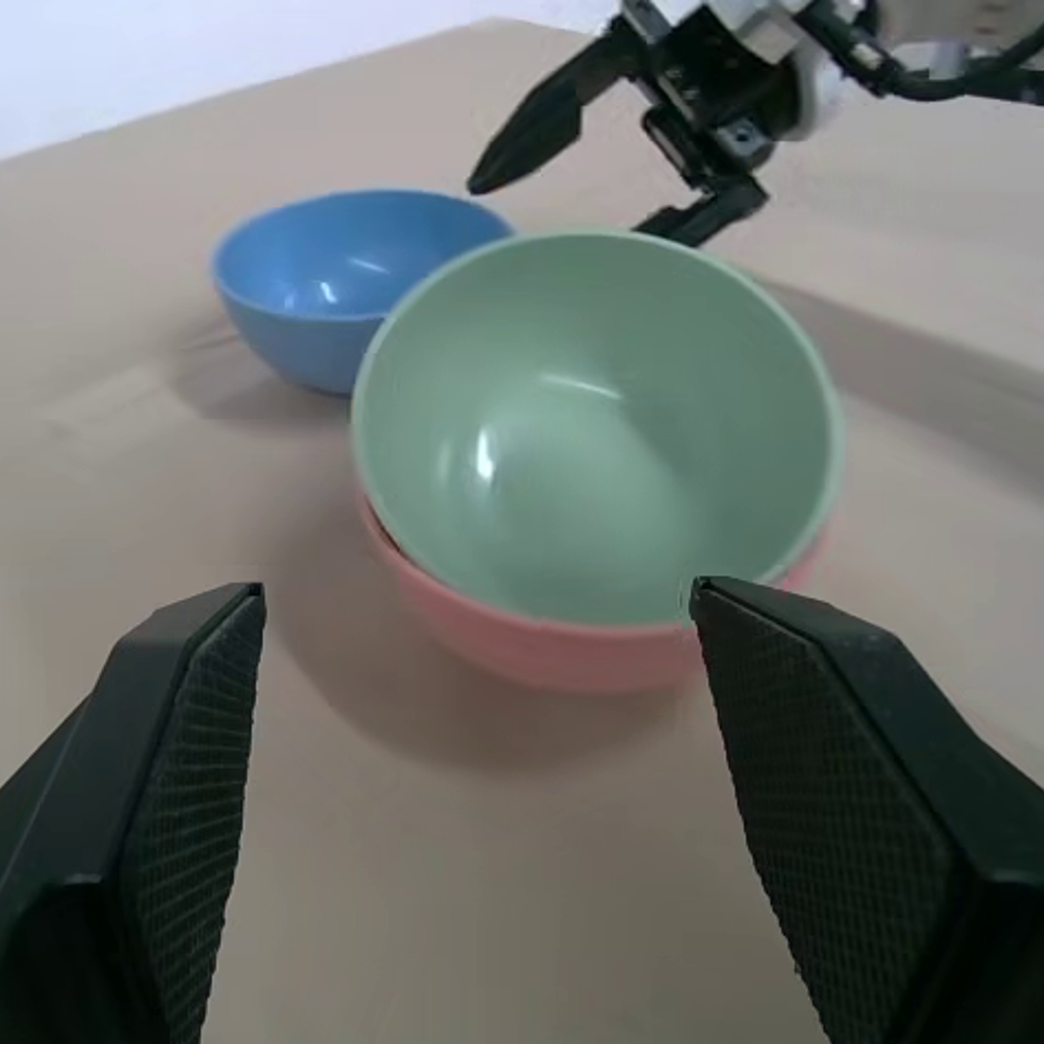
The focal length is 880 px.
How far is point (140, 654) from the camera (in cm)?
7.7
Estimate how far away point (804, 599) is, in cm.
8.7
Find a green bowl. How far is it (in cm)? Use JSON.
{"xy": [599, 424], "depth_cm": 26.8}
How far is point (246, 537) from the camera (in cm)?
29.6
